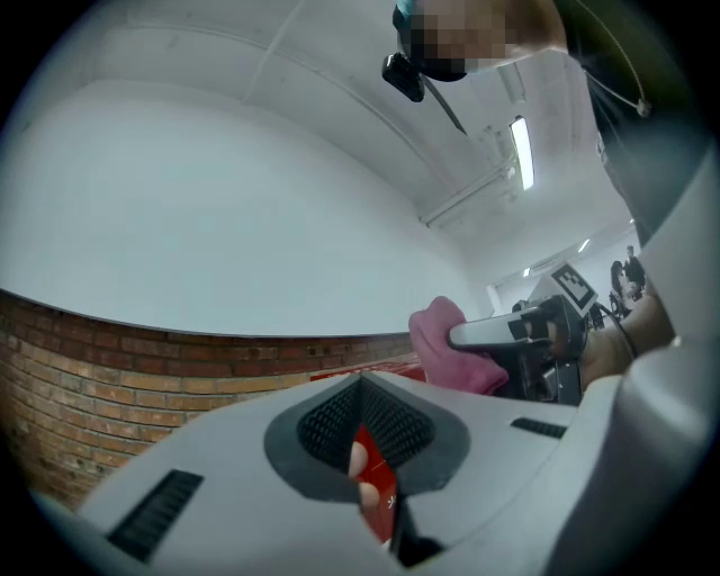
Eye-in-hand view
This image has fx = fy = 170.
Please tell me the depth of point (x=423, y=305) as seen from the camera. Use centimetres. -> 125.4 centimetres
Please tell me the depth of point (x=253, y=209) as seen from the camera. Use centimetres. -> 61.0 centimetres
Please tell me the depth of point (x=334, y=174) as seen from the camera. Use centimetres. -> 111.6 centimetres
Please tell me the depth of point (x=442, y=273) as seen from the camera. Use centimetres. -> 182.8 centimetres
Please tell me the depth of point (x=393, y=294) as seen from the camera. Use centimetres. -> 103.3 centimetres
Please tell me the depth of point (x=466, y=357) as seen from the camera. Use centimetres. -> 13.9 centimetres
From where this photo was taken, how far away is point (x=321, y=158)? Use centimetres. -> 108.9 centimetres
